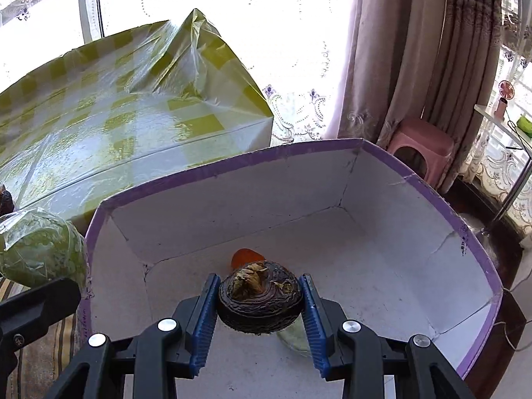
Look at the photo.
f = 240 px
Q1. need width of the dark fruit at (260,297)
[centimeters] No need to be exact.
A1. About 4 cm

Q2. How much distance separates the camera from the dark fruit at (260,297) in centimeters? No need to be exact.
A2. About 10 cm

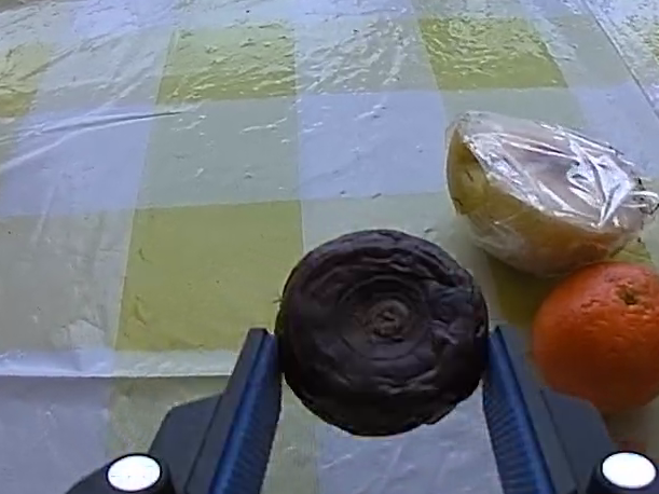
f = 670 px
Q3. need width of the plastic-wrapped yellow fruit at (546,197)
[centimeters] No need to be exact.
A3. About 6 cm

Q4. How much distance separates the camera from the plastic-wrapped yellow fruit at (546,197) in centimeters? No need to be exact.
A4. About 17 cm

